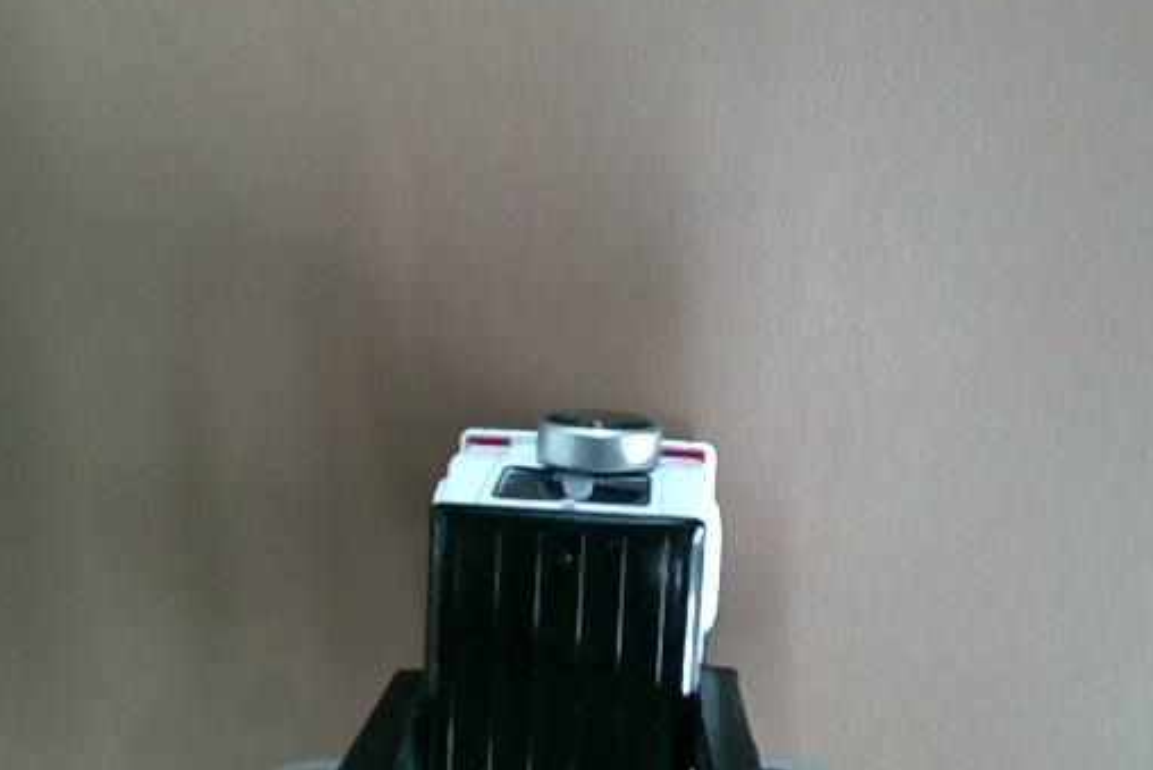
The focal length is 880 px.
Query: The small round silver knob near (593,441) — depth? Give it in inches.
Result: Around 5.6 in.
